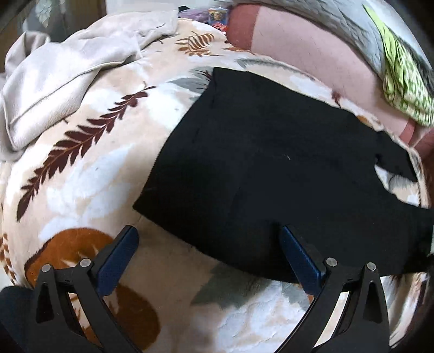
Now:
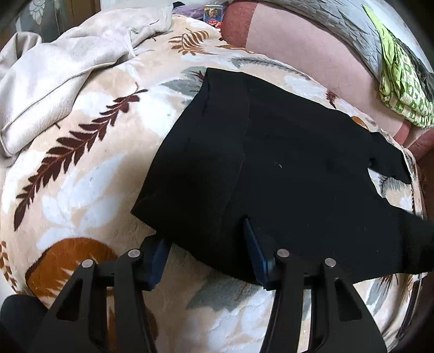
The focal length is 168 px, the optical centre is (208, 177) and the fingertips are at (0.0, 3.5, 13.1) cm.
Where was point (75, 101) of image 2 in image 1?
[83, 97]
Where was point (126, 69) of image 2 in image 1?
[134, 68]
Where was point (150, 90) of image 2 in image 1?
[158, 86]
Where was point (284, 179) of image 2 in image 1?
[293, 175]
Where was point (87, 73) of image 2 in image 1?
[96, 70]
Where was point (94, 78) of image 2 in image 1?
[103, 76]
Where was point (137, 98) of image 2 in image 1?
[146, 94]
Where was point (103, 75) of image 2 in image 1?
[112, 74]
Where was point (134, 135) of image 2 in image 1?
[142, 127]
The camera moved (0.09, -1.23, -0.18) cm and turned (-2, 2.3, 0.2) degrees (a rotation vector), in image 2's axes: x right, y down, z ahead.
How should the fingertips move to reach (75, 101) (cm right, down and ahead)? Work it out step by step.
In image 1: (83, 97)
Lens distortion: too large to triangulate
Depth by eye ≈ 14.5 cm
Right of the camera ≈ -16.9 cm
Down from the camera ≈ -9.7 cm
From the fingertips = (right, down, depth) - fingertips = (-16.9, -9.7, 14.5) - (0.0, 3.5, 13.1) = (-16.9, -13.2, 1.4) cm
If I closed now, would that point be between the fingertips? no
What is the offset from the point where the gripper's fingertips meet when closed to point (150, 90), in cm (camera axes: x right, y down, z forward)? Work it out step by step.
In image 1: (158, 86)
Lens distortion: large, but it mostly cancels out here
With the camera's turn undone = (158, 86) rotated by (2, -2.3, -0.2) degrees = (149, 77)
Parallax in y = 77 - 90 = -13 px
Pixels from centre = 77 - 177 = -100 px
Depth = (focal length · move down - pixels from centre · move ahead) / parallax = (168 · (-1.23) - (-100) · (-0.18)) / (-13) = (-206.64 - 18) / (-13) = -224.64 / (-13) = 17.3 cm
Right of the camera ≈ -7.0 cm
Down from the camera ≈ -10.5 cm
From the fingertips = (right, down, depth) - fingertips = (-7.0, -10.5, 17.3) - (0.0, 3.5, 13.1) = (-7.0, -14.0, 4.2) cm
If I closed now, would that point be between the fingertips? no
